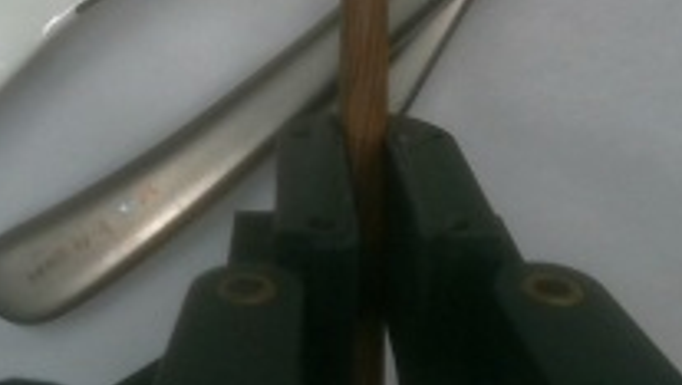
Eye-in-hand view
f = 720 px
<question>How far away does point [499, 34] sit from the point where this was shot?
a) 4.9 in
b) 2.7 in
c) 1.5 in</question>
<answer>a) 4.9 in</answer>
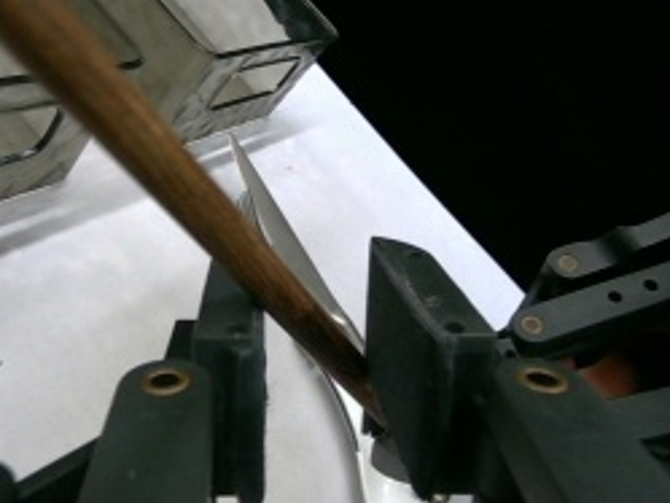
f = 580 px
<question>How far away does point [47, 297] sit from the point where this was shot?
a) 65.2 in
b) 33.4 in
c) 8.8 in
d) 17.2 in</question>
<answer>c) 8.8 in</answer>
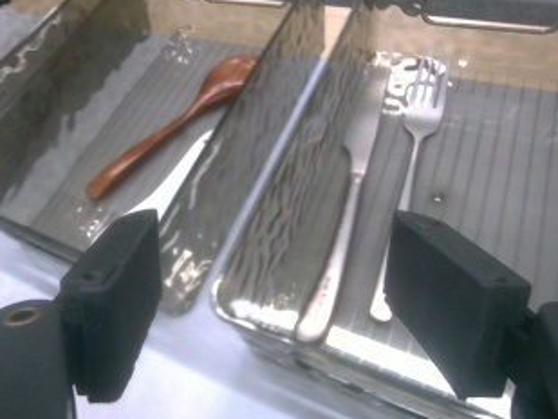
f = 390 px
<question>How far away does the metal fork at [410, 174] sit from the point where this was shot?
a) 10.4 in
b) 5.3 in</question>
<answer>a) 10.4 in</answer>
